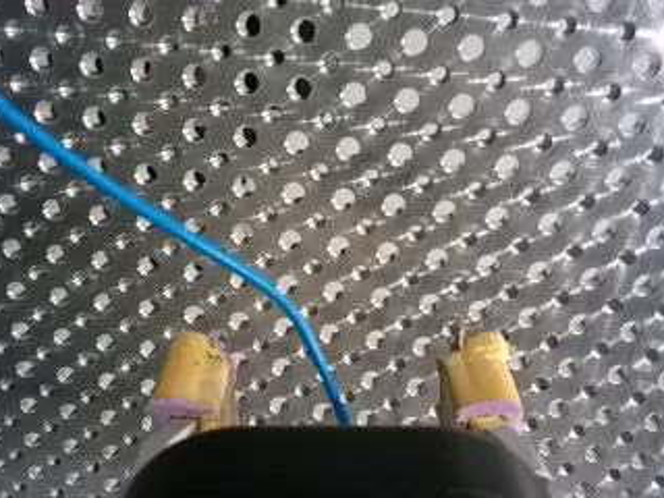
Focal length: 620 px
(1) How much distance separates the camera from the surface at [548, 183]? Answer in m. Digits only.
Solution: 0.235
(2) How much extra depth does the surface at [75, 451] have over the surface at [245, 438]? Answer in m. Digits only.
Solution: 0.216
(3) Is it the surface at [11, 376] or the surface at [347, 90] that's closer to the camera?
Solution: surface at [347, 90]
